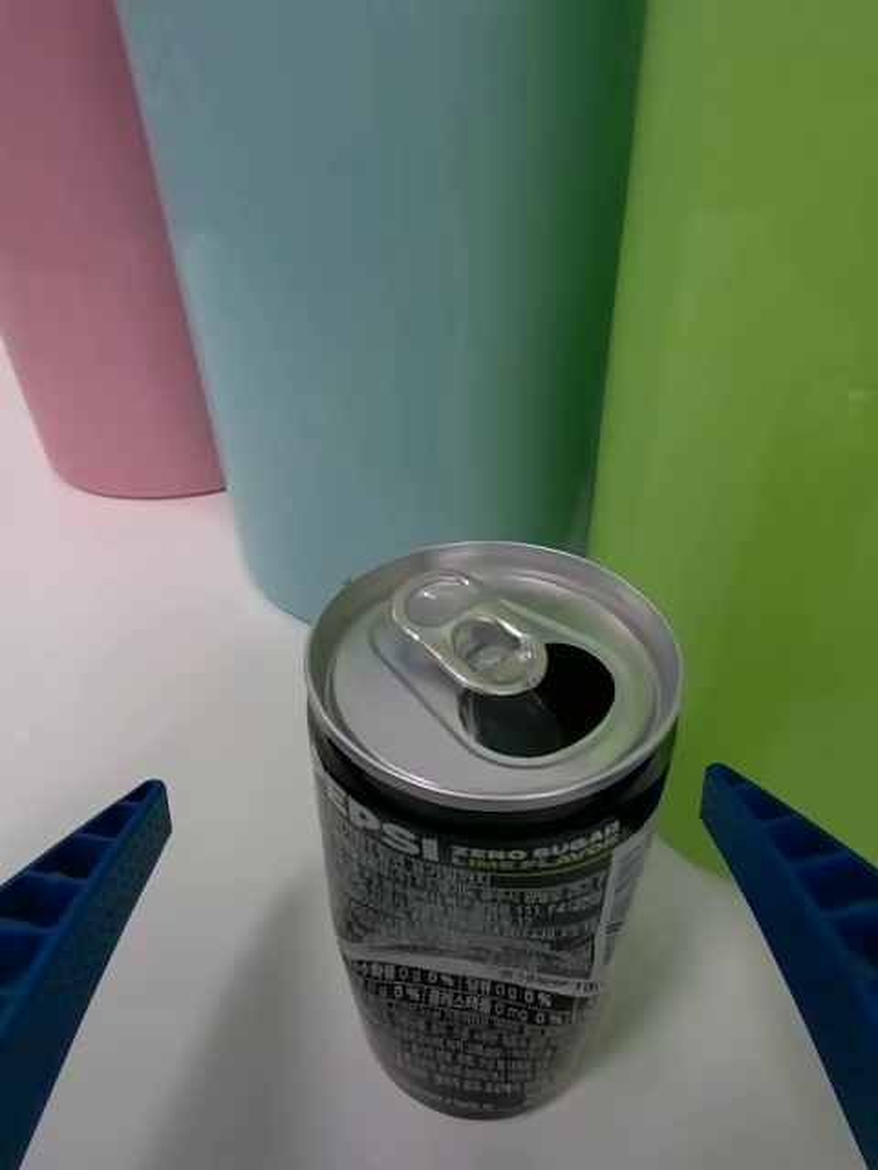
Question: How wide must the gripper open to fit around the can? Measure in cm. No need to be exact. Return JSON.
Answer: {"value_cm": 5}

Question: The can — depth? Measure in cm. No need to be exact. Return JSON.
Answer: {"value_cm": 8}

